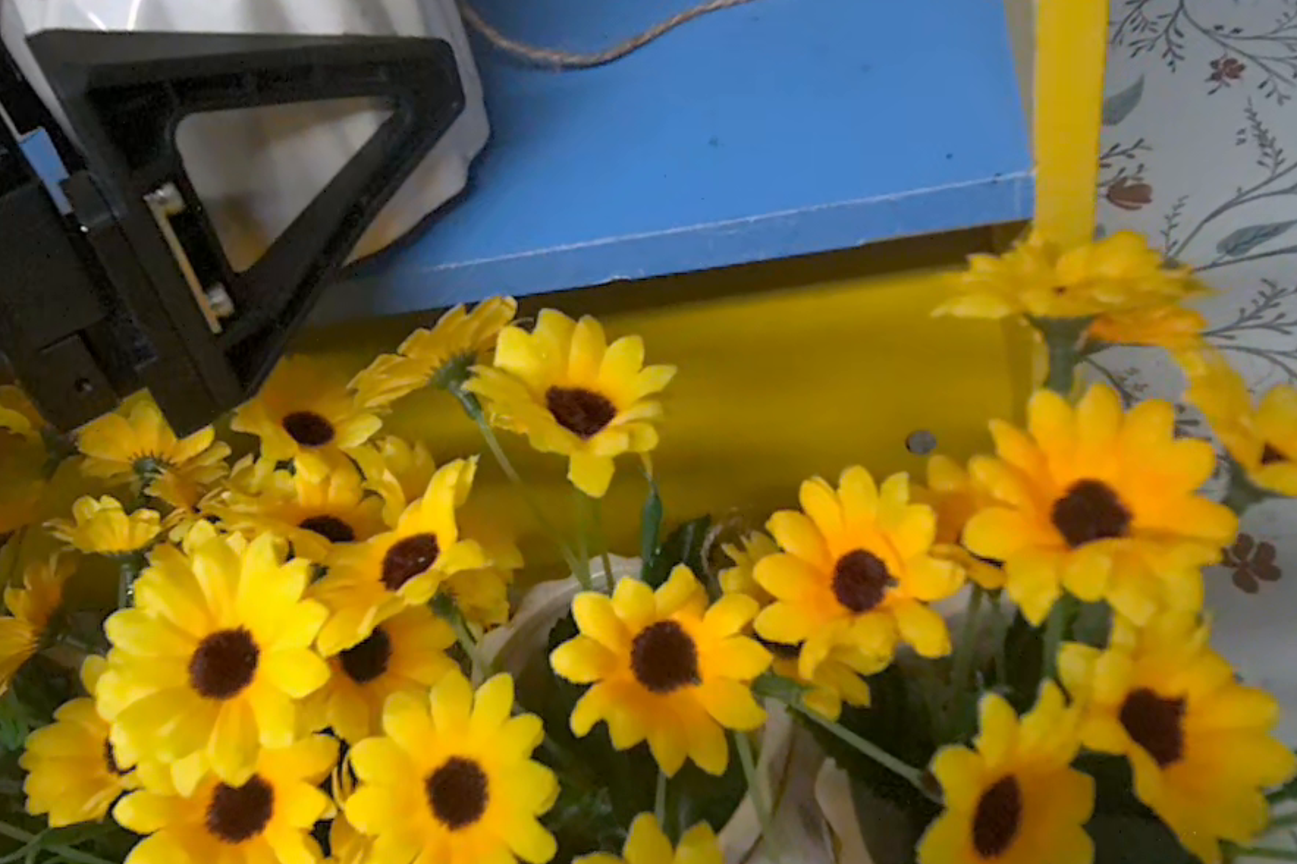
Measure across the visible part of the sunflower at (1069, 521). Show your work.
Actual size: about 3.2 cm
Edges: (1005, 576), (1174, 433)
Size in the image = sqrt((1174 - 1005)^2 + (576 - 433)^2) = 221 px
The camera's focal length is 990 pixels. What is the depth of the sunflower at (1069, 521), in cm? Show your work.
Distance = focal length * actual size / size in the image = 990 * 3.2 / 221 = 14.3 cm
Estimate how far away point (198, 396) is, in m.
0.196
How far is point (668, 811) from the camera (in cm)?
18.8
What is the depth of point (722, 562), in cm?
19.4
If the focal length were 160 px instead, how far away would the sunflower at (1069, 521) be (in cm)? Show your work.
Distance = focal length * actual size / size in the image = 160 * 3.2 / 221 = 2.3 cm
